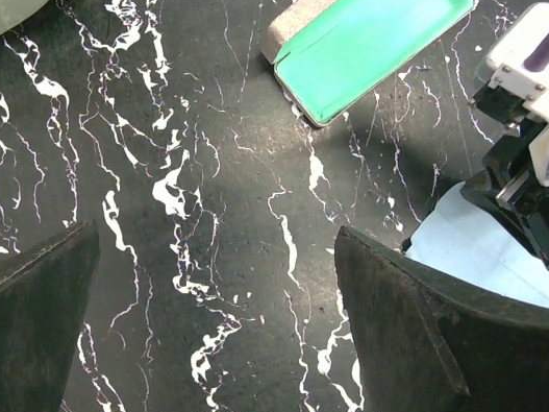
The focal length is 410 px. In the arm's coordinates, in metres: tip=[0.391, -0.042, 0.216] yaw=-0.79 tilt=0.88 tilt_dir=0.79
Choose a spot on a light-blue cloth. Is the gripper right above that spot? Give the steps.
Light-blue cloth: at (458, 240)
Going straight down, the gripper lands at: (218, 204)
Error right in the image ≈ 0.202 m
Error up in the image ≈ -0.028 m
Image right, in the arm's axes = (cos(yaw), sin(yaw)) = (cos(-0.79), sin(-0.79)) = (0.704, -0.710)
Image up, in the arm's axes = (-sin(yaw), cos(yaw)) = (0.710, 0.704)
Move = error right × image right + error up × image up = 0.202 × (0.704, -0.710) + (-0.028) × (0.710, 0.704) = (0.122, -0.163) m
New position = tip + move = (0.391, -0.042) + (0.122, -0.163) = (0.513, -0.205) m
Length of the move = √(0.122² + (-0.163)²) = 0.204 m
Lined up (within 0.02 m)? 0.204 ≥ 0.02, so no
